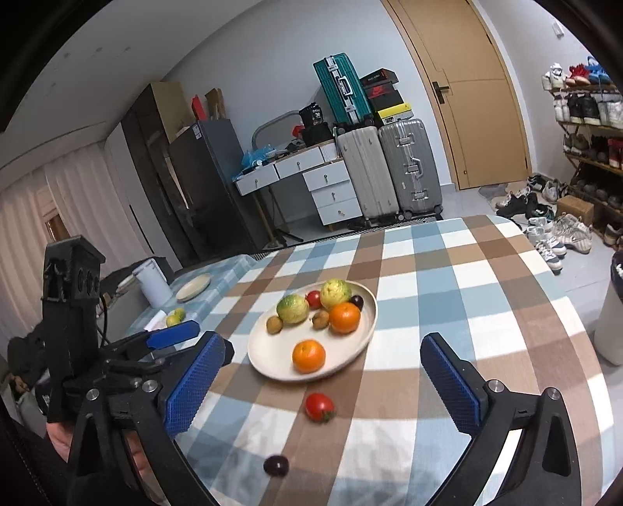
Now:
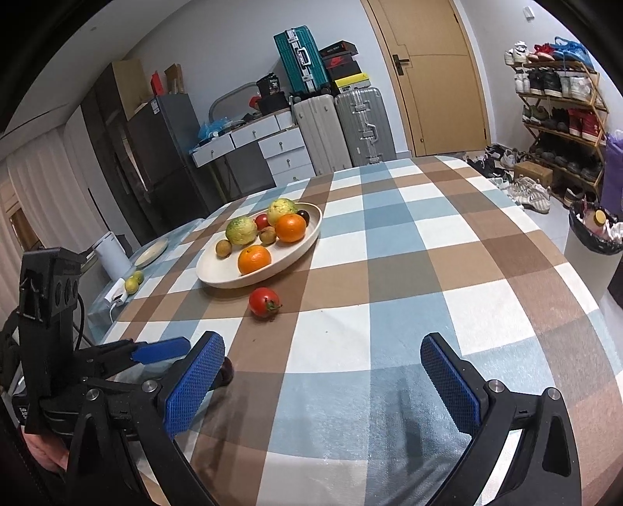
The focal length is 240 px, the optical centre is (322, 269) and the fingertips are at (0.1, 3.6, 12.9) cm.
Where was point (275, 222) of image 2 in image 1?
[328, 307]
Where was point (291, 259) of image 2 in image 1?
[346, 363]
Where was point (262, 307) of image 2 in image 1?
[318, 414]
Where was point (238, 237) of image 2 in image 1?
[290, 317]
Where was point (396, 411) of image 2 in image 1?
out of view
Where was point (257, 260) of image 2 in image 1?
[312, 360]
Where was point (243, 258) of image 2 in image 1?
[298, 355]
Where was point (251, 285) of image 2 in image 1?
[304, 377]
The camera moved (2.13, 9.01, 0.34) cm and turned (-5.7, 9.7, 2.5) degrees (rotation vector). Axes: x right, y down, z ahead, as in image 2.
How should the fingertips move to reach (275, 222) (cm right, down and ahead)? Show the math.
In image 1: (328, 307)
Lens distortion: small
With the camera's turn undone = (328, 307) rotated by (5.7, -9.7, -2.5) degrees = (288, 284)
Disparity in y = 284 − 222 = 62 px
Pixels from centre = 284 − 269 = 15 px
Depth = (focal length × move down − pixels from centre × move ahead) / disparity = (240 × 9.01 − 15 × 0.34) / 62 = (2162.4 − 5.1) / 62 = 2157.3 / 62 = 34.8 cm
Right of the camera ≈ -7.1 cm
Down from the camera ≈ -7.0 cm
Offset = (right, down, depth) − fingertips = (-7.1, -7.0, 34.8) − (0.1, 3.6, 12.9) = (-7.2, -10.6, 21.9) cm
Would closing now pinch that exact spot? no
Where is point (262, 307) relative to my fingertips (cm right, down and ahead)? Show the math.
In image 1: (318, 414)
Lens distortion: too large to triangulate
Depth by eye ≈ 21.6 cm
Right of the camera ≈ -5.6 cm
Down from the camera ≈ 3.6 cm
Offset = (right, down, depth) − fingertips = (-5.6, 3.6, 21.6) − (0.1, 3.6, 12.9) = (-5.7, 0.0, 8.7) cm
Would closing now pinch that exact spot? no
